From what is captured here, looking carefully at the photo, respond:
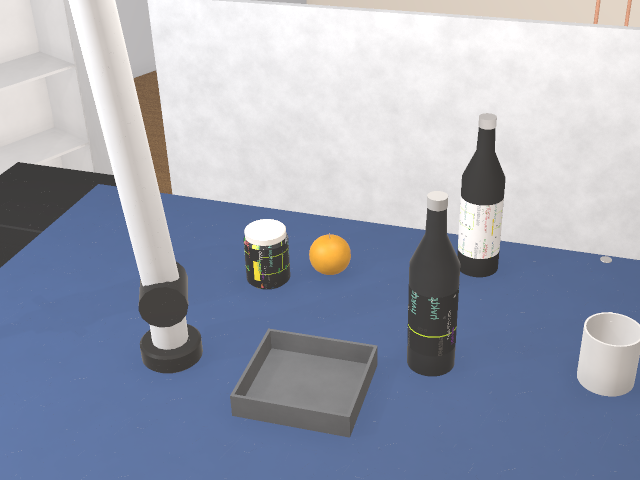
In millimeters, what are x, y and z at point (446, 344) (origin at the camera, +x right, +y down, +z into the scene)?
(195, 161, 1385)

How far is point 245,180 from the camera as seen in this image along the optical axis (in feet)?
7.543

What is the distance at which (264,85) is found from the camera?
7.031ft

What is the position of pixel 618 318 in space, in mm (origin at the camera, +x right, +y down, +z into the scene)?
(458, 120, 1381)

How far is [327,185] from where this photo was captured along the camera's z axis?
2.226 m

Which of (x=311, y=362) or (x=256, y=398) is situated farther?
(x=311, y=362)

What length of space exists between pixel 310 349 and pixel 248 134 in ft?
2.953

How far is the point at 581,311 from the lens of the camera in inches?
60.94

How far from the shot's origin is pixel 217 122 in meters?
2.239

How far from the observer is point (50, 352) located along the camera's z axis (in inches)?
58.80

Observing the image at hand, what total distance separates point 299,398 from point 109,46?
1.920 ft

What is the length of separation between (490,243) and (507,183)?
489mm

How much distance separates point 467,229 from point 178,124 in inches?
37.61

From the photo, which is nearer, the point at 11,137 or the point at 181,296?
the point at 181,296

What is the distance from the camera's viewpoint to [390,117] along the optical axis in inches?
81.82

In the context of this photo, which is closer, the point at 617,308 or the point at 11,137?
the point at 617,308

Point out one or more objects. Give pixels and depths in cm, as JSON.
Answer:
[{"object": "tray", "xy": [306, 382], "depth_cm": 140.4}, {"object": "mug", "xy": [608, 360], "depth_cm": 132.7}]

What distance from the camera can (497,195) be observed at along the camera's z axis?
156.7cm
